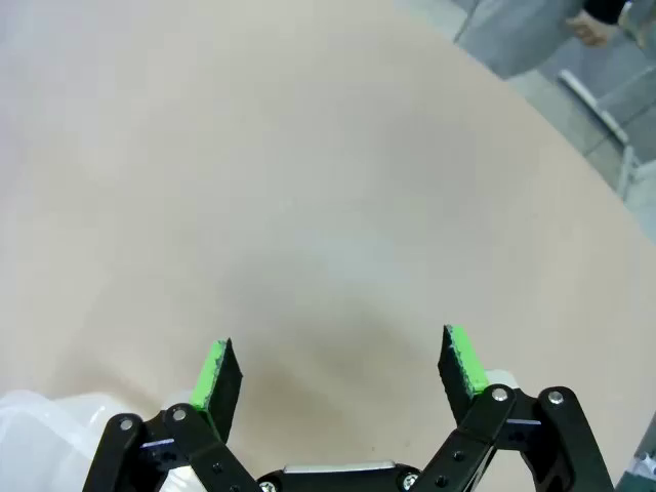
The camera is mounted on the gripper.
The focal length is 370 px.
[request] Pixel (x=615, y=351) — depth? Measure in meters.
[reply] 0.273
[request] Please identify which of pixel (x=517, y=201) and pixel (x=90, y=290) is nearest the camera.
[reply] pixel (x=90, y=290)
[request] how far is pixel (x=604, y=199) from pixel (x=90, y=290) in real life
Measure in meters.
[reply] 0.443
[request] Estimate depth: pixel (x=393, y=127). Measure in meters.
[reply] 0.264
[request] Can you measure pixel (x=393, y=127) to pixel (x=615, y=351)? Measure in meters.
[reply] 0.295
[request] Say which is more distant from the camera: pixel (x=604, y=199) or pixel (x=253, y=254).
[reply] pixel (x=604, y=199)
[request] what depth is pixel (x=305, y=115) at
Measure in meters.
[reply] 0.256
